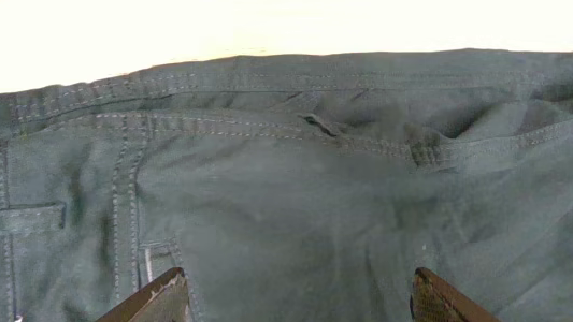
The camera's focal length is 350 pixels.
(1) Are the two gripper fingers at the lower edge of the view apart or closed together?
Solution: Apart
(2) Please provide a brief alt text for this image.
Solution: Dark stitched garment beneath a robotic gripper
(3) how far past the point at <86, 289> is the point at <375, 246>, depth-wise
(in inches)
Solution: 2.1 in
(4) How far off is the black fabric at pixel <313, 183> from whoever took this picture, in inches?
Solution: 8.6 in
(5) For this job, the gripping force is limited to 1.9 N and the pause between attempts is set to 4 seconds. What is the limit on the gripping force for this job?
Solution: The gripping force is limited to 1.9 N.
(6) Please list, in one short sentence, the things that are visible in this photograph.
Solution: A dark grey stitched garment, a pale surface and the tips of two gripper fingers are visible.
